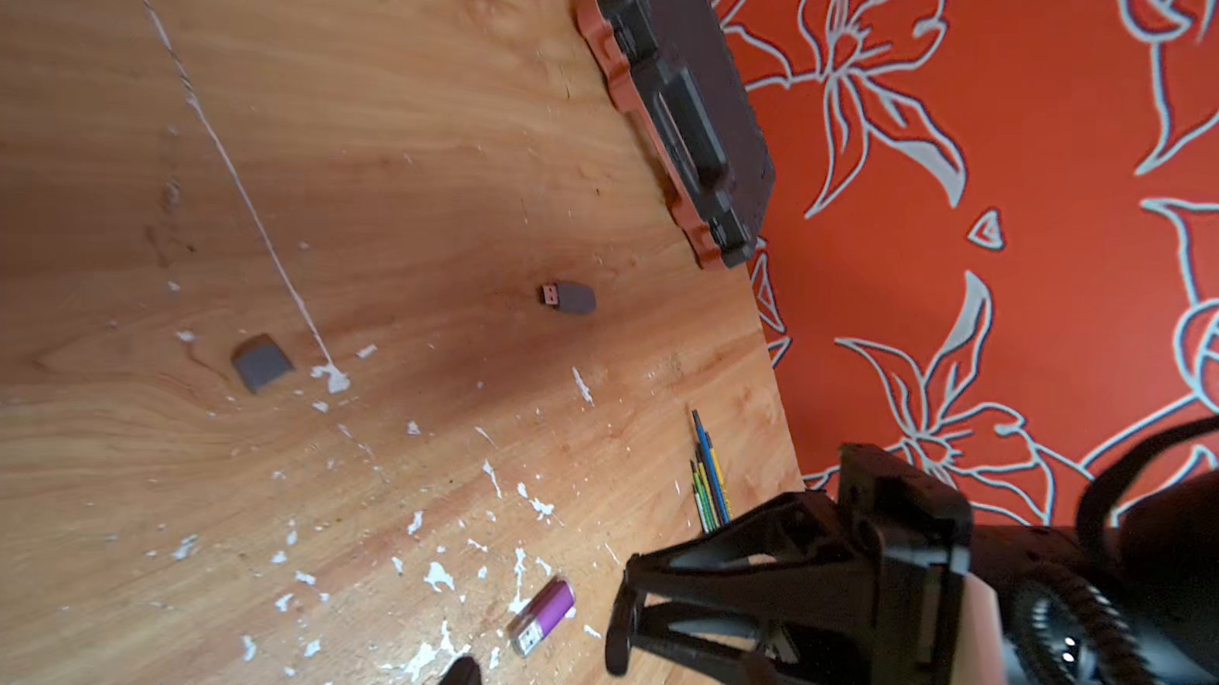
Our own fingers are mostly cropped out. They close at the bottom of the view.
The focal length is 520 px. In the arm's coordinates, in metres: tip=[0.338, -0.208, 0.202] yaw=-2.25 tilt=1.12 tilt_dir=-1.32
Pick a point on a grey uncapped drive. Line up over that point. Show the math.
Grey uncapped drive: at (571, 296)
Where the gripper would land: (252, 628)
Offset right in the picture ≈ 0.159 m
Offset up in the picture ≈ 0.201 m
Picture right, in the arm's axes = (cos(yaw), sin(yaw)) = (cos(-2.25), sin(-2.25)) = (-0.628, -0.778)
Picture up, in the arm's axes = (-sin(yaw), cos(yaw)) = (0.778, -0.628)
Move = offset right × picture right + offset up × picture up = 0.159 × (-0.628, -0.778) + 0.201 × (0.778, -0.628) = (0.057, -0.250) m
Goal = tip + move = (0.338, -0.208) + (0.057, -0.250) = (0.395, -0.458) m
Length of the move = √(0.057² + (-0.250)²) = 0.256 m
Lined up already (within 0.02 m)? 0.256 ≥ 0.02, so no
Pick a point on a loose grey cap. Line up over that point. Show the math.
Loose grey cap: at (263, 362)
Where the gripper would land: (252, 628)
Offset right in the picture ≈ -0.018 m, ignoring height (the point only appears right of the landing spot because of the viewpoint)
Offset up in the picture ≈ 0.099 m
Picture right, in the arm's axes = (cos(yaw), sin(yaw)) = (cos(-2.25), sin(-2.25)) = (-0.628, -0.778)
Picture up, in the arm's axes = (-sin(yaw), cos(yaw)) = (0.778, -0.628)
Move = offset right × picture right + offset up × picture up = -0.018 × (-0.628, -0.778) + 0.099 × (0.778, -0.628) = (0.088, -0.048) m
Goal = tip + move = (0.338, -0.208) + (0.088, -0.048) = (0.426, -0.256) m
Length of the move = √(0.088² + (-0.048)²) = 0.100 m
Lined up already (within 0.02 m)? 0.100 ≥ 0.02, so no
